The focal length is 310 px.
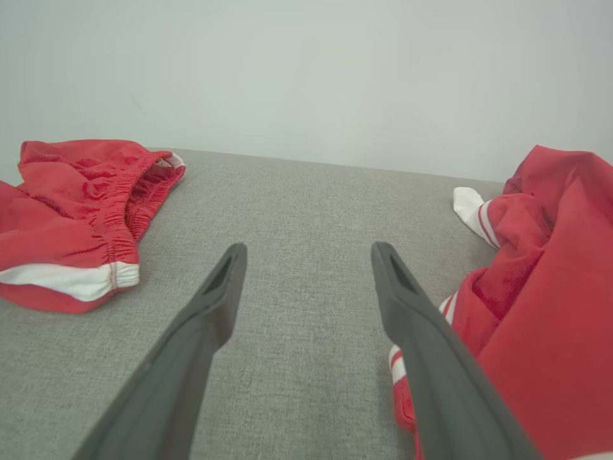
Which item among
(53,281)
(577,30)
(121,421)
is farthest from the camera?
(577,30)

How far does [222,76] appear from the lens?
22.01 inches

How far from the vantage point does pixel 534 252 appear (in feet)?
0.711

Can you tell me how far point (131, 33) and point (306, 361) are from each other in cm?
61.9

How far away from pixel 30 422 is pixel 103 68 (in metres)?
0.613

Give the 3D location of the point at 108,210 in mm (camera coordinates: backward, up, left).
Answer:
(-248, 16, 161)

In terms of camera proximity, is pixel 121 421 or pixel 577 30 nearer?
pixel 121 421

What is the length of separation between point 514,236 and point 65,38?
73.9cm

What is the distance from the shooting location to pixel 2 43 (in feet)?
1.749

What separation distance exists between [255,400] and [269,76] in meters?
0.537

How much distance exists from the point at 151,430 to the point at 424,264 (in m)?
0.239

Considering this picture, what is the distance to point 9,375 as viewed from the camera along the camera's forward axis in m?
0.163

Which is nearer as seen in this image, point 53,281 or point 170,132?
point 53,281

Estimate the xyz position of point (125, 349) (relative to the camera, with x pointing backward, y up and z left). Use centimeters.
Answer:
(-18.1, -7.3, 11.0)

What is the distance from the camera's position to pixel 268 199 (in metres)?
0.332

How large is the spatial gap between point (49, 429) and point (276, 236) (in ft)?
0.632

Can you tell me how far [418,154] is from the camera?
2.022 feet

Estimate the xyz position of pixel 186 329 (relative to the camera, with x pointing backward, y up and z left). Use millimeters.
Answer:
(-73, -24, 29)

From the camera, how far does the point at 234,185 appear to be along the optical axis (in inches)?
14.03

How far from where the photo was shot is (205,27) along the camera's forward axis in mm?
521

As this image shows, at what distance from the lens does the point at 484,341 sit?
0.594 feet

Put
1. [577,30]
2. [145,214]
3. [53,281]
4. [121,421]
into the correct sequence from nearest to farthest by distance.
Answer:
[121,421] < [53,281] < [145,214] < [577,30]

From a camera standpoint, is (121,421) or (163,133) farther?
(163,133)
